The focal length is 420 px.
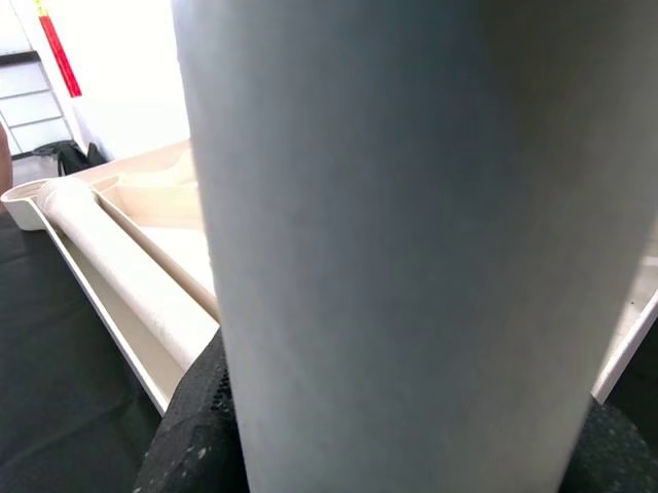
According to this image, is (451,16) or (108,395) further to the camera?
(108,395)

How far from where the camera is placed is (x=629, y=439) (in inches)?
2.49

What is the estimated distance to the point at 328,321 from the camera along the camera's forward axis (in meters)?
0.053

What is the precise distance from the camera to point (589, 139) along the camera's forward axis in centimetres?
4.3

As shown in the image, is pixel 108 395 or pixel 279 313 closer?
pixel 279 313

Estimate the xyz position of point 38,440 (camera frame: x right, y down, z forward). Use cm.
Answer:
(-16.9, 11.5, 24.1)

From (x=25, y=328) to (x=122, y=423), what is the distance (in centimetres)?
14.4

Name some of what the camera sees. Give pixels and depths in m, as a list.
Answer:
- leg (410, 227): 0.046 m

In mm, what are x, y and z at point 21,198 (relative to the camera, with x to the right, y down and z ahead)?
(-330, -47, 444)

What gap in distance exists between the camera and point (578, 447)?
6.3 cm

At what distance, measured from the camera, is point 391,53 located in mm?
41

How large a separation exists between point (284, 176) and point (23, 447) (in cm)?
28.4

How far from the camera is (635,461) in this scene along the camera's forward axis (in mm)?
61

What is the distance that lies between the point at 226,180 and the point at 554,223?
0.128 feet

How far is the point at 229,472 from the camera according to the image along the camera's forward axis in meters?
0.061

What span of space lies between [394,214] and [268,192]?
0.015 metres

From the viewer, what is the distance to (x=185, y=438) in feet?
0.199

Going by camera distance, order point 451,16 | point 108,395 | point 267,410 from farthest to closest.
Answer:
point 108,395 → point 267,410 → point 451,16
